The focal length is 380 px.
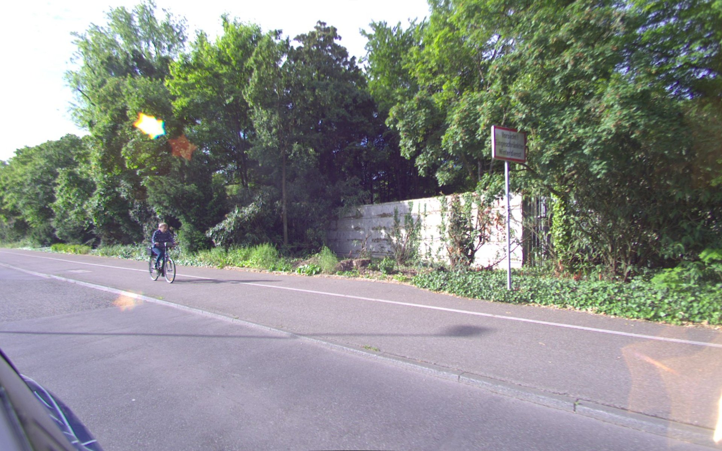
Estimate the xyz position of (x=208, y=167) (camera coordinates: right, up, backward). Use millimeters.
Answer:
(-7098, 2700, -18187)

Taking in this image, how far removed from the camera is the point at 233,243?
588 inches

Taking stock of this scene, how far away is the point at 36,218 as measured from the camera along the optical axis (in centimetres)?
3819

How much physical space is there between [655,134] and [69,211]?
34.4 m

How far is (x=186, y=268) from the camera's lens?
407 inches

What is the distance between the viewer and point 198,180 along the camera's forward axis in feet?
56.7

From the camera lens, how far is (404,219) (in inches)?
639

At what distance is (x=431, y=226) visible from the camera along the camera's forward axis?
49.1 ft

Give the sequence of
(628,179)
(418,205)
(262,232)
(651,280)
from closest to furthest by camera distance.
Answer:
(651,280) < (628,179) < (262,232) < (418,205)

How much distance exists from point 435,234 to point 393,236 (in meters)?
2.33

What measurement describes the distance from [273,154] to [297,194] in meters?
4.21

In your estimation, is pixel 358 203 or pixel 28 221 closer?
pixel 358 203

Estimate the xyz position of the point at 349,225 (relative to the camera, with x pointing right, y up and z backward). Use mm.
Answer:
(-320, -50, -19337)

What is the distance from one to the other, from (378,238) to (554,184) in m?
7.37

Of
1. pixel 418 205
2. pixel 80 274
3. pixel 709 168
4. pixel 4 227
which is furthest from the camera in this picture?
pixel 4 227

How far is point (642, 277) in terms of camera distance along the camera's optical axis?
577cm

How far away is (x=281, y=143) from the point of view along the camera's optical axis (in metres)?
21.4

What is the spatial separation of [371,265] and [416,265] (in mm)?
1239

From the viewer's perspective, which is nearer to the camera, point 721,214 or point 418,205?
point 721,214

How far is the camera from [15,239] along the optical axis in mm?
42947

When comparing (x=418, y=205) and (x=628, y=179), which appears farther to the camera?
(x=418, y=205)

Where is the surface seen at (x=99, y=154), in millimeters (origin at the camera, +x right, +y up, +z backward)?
(-14449, 3855, -21219)

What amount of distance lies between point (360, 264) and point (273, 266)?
96.8 inches
